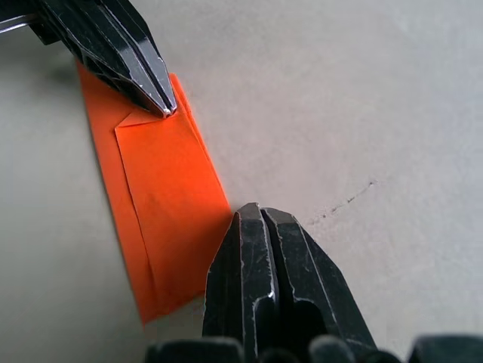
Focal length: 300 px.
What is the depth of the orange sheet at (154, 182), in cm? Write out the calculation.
Actual size ≈ 4.1 cm
Endpoints: (109, 195), (213, 167)
Size in pixels = √((213 − 109)² + (195 − 167)²) = 108 px
Depth = focal length × actual size / size in pixels = 300 × 4.1 / 108 = 11.4 cm
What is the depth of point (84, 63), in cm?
12.1
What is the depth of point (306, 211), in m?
0.11
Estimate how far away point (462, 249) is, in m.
0.10
